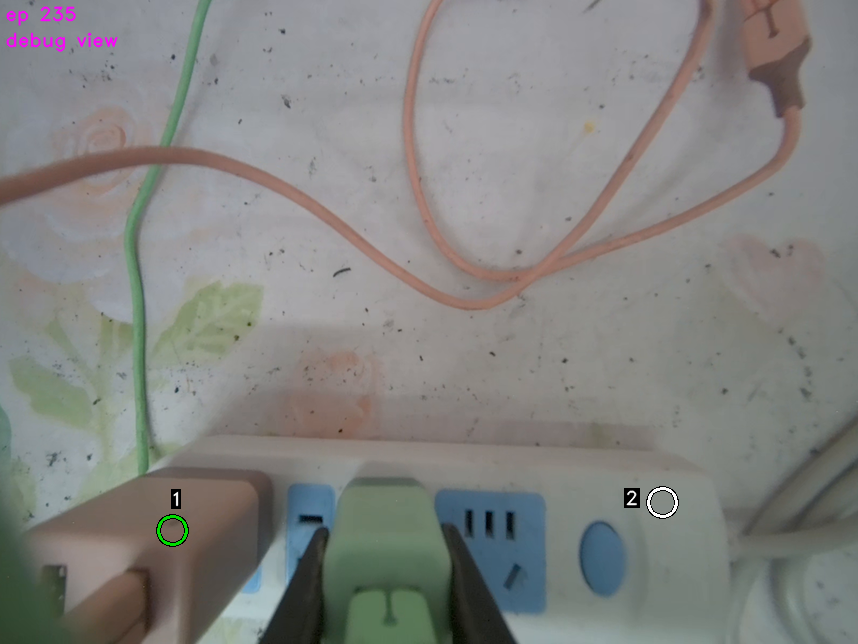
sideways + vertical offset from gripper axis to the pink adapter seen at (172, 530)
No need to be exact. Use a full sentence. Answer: To face the pink adapter seen at (172, 530) head-on, the hand should translate 46 millimetres left and 18 millimetres up.
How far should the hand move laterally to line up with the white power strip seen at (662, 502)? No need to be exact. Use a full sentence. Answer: The left/right displacement of the white power strip seen at (662, 502) relative to the tool tip is 87 millimetres right.
